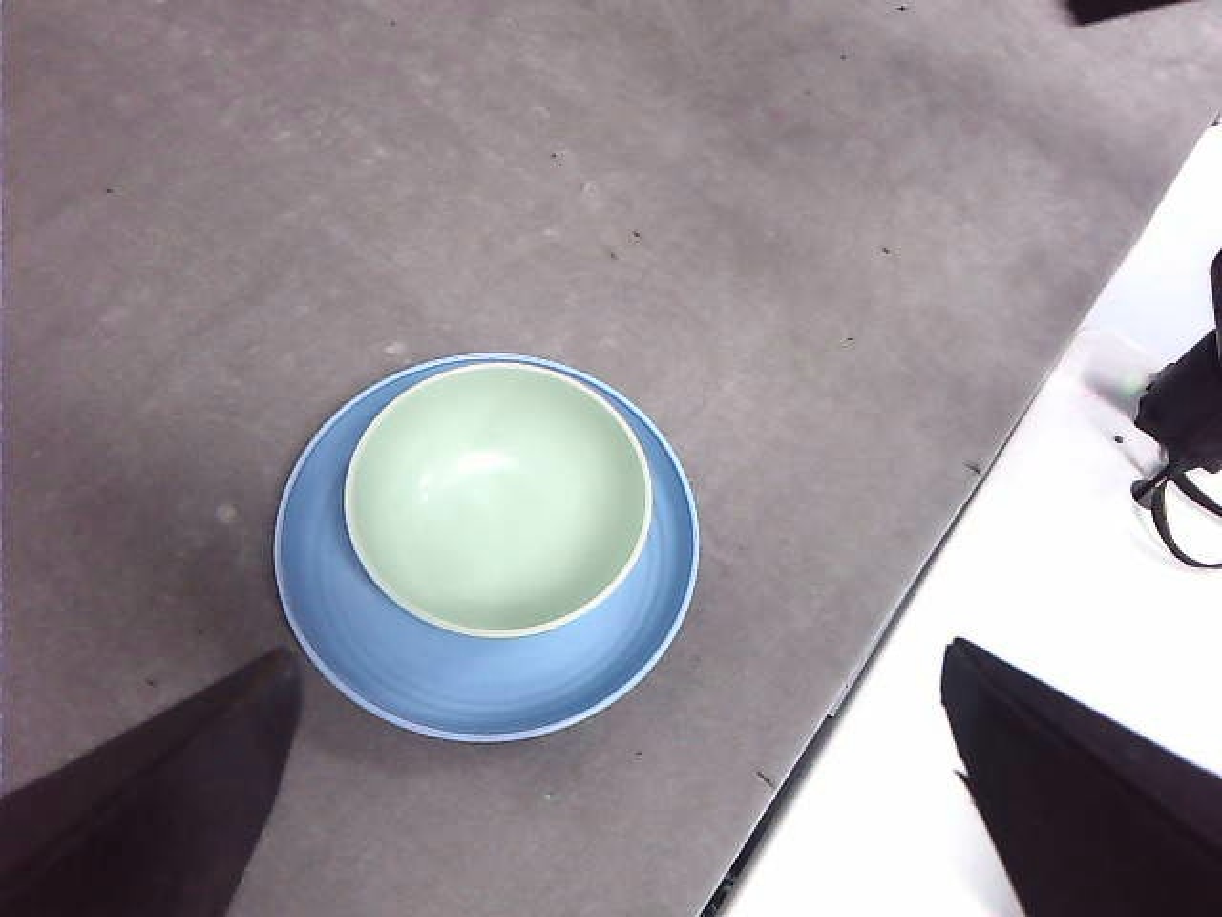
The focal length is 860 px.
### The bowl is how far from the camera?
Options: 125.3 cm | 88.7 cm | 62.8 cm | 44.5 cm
44.5 cm

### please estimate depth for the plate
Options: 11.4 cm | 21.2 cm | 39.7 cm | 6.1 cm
39.7 cm

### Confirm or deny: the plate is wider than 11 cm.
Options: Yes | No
Yes

